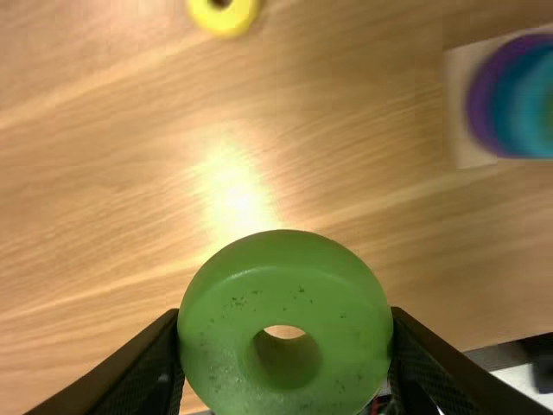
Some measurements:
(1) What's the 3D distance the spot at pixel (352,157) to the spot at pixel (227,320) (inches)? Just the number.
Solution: 8.1
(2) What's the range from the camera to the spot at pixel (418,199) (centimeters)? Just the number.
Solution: 27.7
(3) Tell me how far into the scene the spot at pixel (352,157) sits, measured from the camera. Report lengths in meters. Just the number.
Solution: 0.266
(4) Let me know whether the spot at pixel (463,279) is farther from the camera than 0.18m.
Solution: yep
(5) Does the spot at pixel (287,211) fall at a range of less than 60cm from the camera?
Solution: yep
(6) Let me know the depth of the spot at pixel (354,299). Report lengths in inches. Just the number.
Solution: 3.2
